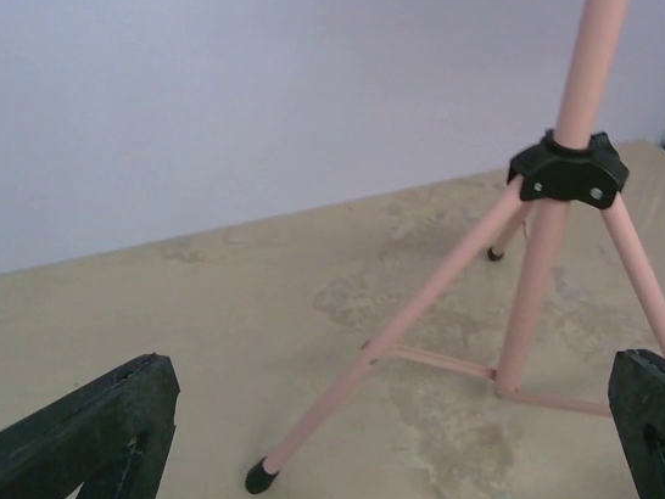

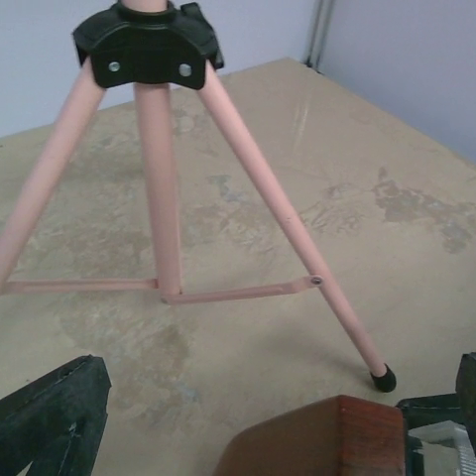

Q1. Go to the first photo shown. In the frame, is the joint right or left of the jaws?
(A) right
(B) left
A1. (A) right

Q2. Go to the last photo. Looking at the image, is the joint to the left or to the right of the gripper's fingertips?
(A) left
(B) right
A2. (A) left

